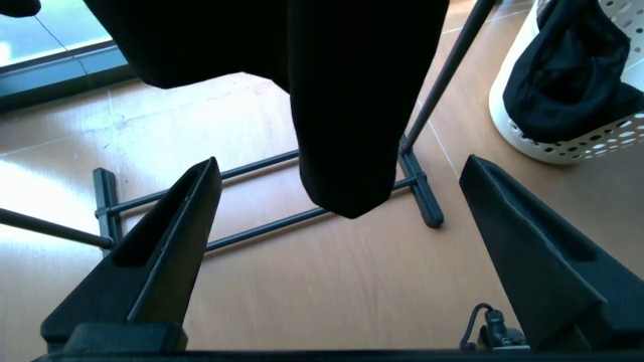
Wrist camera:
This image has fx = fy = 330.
The camera is separated from pixel [493, 286] by 80.4 centimetres.
Of pixel [198, 335] and pixel [541, 164], the camera is farther from pixel [541, 164].
Pixel [209, 147] and pixel [77, 256] sit about 45.3 centimetres from each other.
In camera coordinates, pixel [77, 256] has a depth of 85.9 centimetres.
From the viewpoint of this photo, pixel [605, 161] is 94.2 centimetres away.
Pixel [209, 147] is at a depth of 99.0 centimetres.
The distance from pixel [286, 144] to pixel [605, 161] is 94.1 centimetres.
The 3D distance between pixel [198, 335] and pixel [493, 286] comes to 73.3 centimetres.
